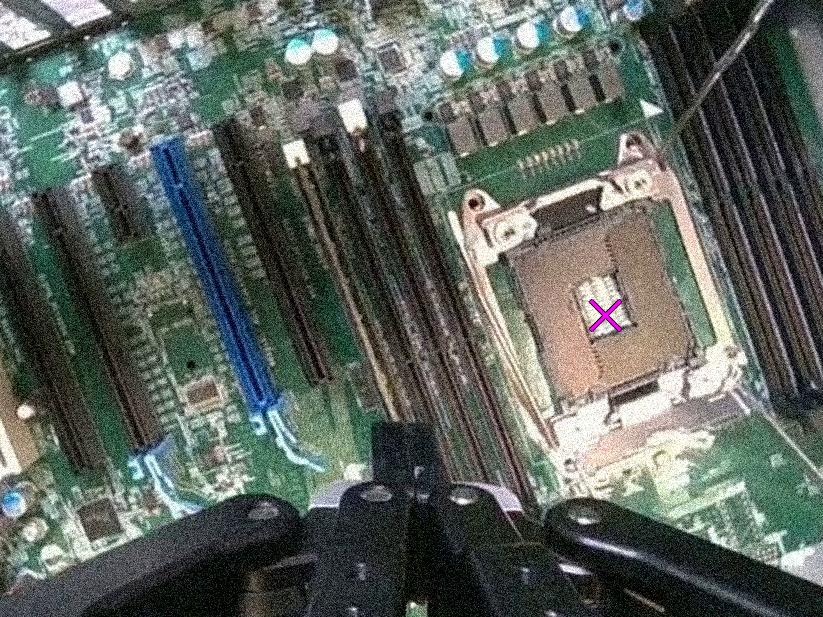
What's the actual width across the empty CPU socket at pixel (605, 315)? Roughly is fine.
about 49 mm
